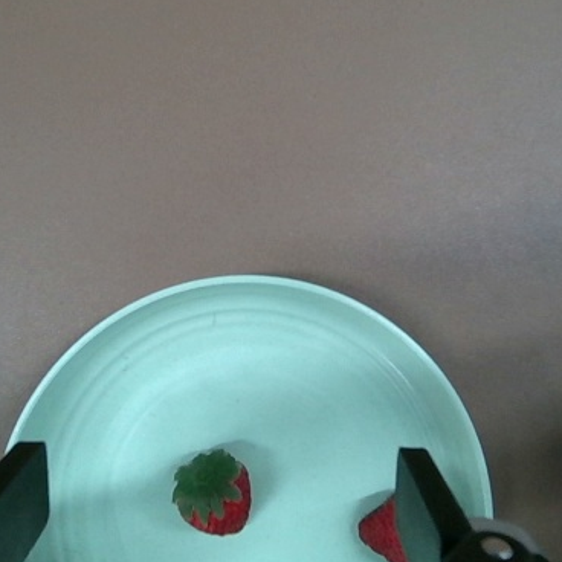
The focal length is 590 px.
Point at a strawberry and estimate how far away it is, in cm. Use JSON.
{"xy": [213, 492], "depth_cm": 23.1}
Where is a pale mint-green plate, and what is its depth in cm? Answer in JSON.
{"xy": [274, 370], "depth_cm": 25.9}
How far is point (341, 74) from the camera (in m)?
0.275
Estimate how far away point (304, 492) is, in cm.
25.6
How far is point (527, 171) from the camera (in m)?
0.276
